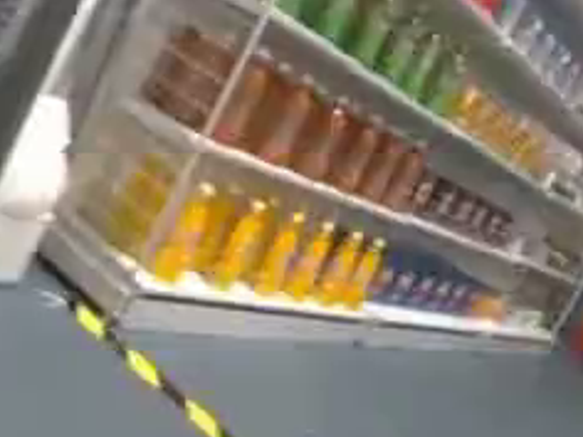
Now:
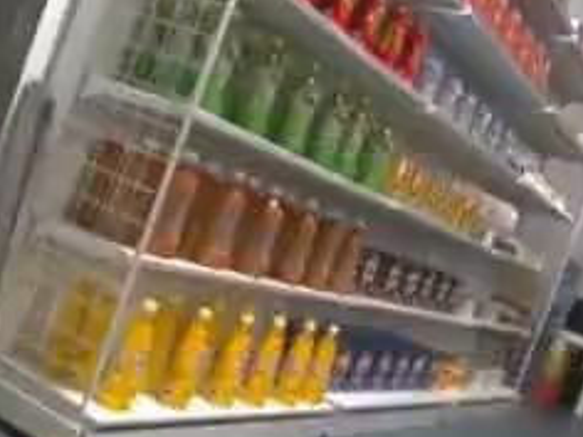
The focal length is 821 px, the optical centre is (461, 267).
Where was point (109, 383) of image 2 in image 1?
[161, 256]
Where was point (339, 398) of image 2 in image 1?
[376, 309]
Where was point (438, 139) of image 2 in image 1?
[510, 74]
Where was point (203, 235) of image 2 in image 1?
[266, 132]
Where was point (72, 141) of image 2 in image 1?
[155, 23]
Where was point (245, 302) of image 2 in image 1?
[299, 202]
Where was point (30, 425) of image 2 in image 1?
[85, 282]
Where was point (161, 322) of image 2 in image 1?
[216, 207]
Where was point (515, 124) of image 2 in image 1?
out of view
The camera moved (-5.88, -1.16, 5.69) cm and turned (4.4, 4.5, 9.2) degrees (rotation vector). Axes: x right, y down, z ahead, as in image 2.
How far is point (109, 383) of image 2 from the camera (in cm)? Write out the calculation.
Same point in image 1: (161, 256)
Lens distortion: small
Without the rotation = (161, 256) rotated by (-4.4, -4.5, -9.2) degrees = (92, 375)
Shift in x = 92 - 109 = -17 px
Pixels from centre = 92 - 461 = -369 px
Depth = (focal length * move right - pixels from centre * move ahead) / shift = (821 * (-5.88) - (-369) * 5.69) / (-17) = (-4827.48 - (-2099.61)) / (-17) = -2727.87 / (-17) = 160.5 cm
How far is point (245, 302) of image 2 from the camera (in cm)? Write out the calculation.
Same point in image 1: (299, 202)
Lens distortion: small
Without the rotation = (299, 202) rotated by (-4.4, -4.5, -9.2) degrees = (228, 297)
Shift in x = 228 - 245 = -17 px
Pixels from centre = 228 - 461 = -233 px
Depth = (focal length * move right - pixels from centre * move ahead) / shift = (821 * (-5.88) - (-233) * 5.69) / (-17) = (-4827.48 - (-1325.77)) / (-17) = -3501.71 / (-17) = 206.0 cm
